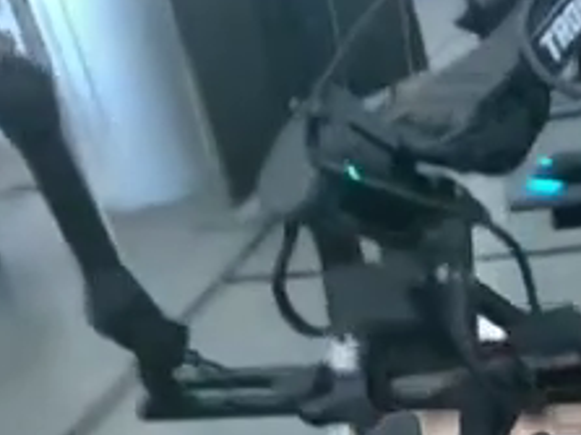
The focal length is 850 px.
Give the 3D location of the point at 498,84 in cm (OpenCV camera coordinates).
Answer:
(12.6, -7.9, 50.6)

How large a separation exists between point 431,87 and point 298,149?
9.8cm

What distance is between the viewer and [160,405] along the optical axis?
0.952 meters

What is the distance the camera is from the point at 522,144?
511 millimetres

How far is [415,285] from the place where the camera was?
47.4 centimetres

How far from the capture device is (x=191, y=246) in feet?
14.056

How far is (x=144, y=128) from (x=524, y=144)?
4300mm

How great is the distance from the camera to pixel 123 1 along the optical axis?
178.31 inches

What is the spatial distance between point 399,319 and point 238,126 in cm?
317.6

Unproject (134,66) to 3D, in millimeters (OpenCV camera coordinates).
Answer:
(-793, -773, 4611)

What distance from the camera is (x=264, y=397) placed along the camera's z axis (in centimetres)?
92.2

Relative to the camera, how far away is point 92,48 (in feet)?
14.923

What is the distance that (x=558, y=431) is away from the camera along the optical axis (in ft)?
2.452

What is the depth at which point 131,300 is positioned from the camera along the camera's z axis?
918 mm

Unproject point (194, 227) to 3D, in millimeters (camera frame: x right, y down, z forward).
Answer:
(-490, 63, 4552)
